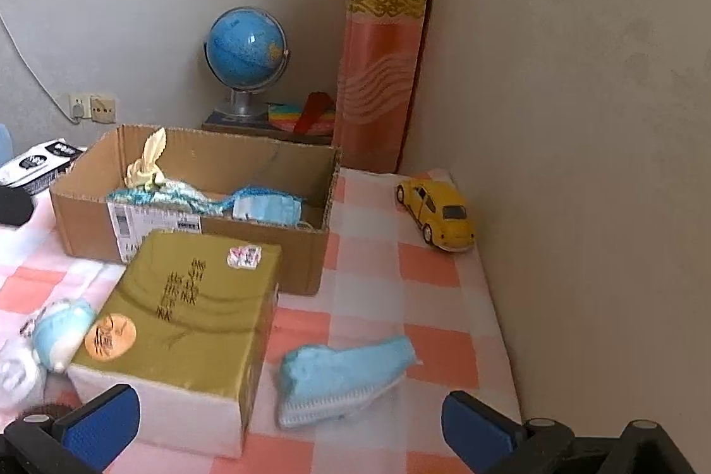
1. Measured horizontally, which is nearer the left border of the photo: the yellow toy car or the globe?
the globe
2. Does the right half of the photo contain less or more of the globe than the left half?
less
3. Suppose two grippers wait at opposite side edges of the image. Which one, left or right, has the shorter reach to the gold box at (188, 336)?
left
